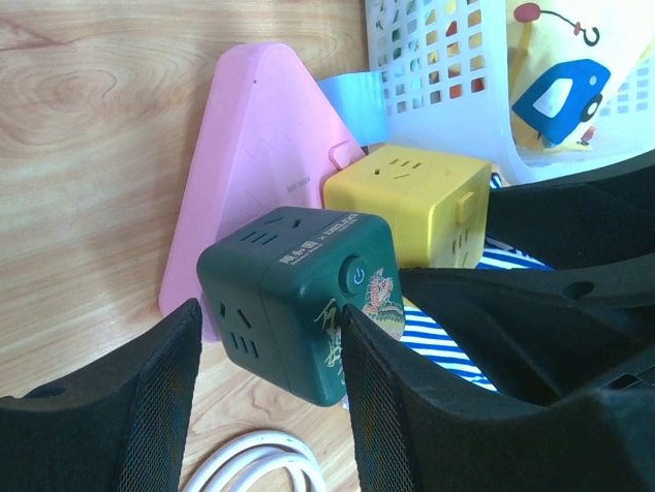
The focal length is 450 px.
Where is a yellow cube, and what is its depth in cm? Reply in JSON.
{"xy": [422, 188], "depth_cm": 19.6}
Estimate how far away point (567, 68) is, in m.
0.256
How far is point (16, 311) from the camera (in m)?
0.175
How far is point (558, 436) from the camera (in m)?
0.039
